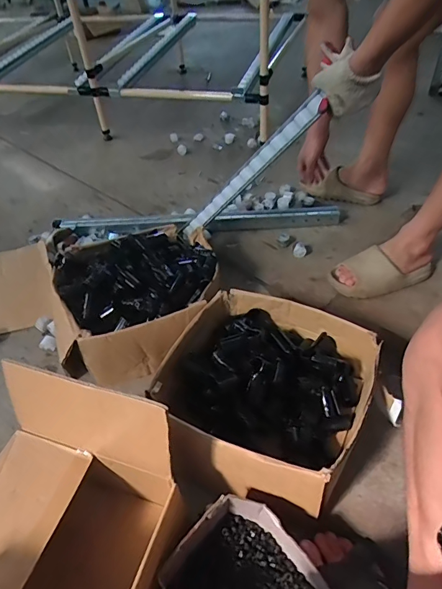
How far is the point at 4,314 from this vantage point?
101.5 centimetres

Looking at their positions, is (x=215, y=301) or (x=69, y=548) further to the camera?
(x=215, y=301)

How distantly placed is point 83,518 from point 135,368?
0.282 m

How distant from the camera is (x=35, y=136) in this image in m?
1.731

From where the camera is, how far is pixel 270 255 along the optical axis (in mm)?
1121

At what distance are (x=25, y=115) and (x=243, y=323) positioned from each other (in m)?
1.744

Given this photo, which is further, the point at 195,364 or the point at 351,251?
the point at 351,251

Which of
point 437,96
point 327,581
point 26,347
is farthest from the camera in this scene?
point 437,96

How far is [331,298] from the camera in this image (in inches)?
39.65

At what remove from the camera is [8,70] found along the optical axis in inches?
88.17

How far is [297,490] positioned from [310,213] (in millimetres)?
776

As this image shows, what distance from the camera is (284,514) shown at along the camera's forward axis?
650 millimetres

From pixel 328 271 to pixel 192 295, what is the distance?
384 millimetres

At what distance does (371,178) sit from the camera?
1.184m

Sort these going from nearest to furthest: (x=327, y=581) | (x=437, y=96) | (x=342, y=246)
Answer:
1. (x=327, y=581)
2. (x=342, y=246)
3. (x=437, y=96)

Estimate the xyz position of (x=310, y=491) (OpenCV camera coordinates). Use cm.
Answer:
(12.8, 28.4, 60.6)

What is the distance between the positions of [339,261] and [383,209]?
271 mm

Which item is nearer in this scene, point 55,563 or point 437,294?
point 55,563

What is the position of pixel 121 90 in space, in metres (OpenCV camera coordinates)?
(-0.363, -0.749, 1.550)

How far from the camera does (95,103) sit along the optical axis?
62.13 inches

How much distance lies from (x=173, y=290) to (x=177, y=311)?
0.258 ft

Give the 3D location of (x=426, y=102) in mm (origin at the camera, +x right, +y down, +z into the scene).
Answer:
(806, -753, 1655)

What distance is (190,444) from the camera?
0.671m
